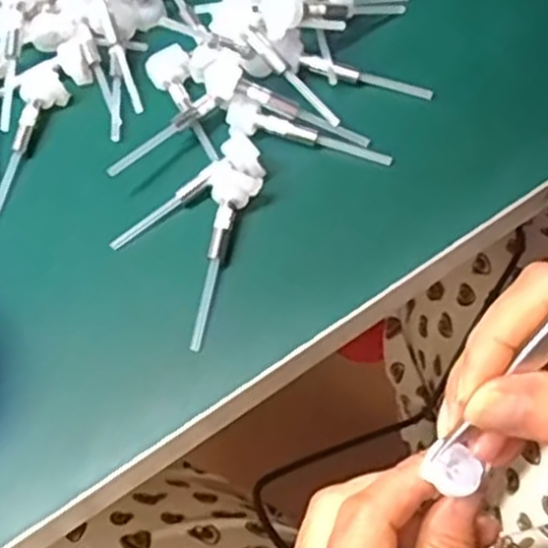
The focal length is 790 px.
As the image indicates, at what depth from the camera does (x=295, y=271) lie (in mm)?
291

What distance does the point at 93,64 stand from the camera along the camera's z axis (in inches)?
13.41

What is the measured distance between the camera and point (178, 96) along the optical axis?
32.5 centimetres

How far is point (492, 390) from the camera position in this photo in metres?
0.231

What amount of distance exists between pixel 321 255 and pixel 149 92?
107 millimetres

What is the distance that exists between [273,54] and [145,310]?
0.383ft

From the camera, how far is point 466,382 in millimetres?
237

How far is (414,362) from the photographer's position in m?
0.595

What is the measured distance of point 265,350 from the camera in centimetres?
27.6

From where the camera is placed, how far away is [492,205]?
0.975 ft

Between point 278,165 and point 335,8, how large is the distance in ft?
0.242

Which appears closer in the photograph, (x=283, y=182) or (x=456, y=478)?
(x=456, y=478)

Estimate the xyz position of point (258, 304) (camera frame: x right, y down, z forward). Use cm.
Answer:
(-0.6, 1.1, 28.5)

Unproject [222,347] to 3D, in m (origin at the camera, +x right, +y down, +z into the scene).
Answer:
(-0.018, 0.026, 0.278)

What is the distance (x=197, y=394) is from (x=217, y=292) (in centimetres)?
3.9

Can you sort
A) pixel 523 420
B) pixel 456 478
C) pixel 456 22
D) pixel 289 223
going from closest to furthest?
pixel 523 420 → pixel 456 478 → pixel 289 223 → pixel 456 22

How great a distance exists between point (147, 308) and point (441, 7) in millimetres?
186

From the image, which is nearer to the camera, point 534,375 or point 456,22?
point 534,375

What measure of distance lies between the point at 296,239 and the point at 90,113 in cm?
10.9

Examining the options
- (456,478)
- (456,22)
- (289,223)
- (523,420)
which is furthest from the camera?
(456,22)

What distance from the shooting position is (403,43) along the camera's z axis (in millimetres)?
334

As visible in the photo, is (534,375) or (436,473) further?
(436,473)

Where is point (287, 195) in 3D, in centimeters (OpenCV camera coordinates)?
(0.5, -3.1, 30.6)
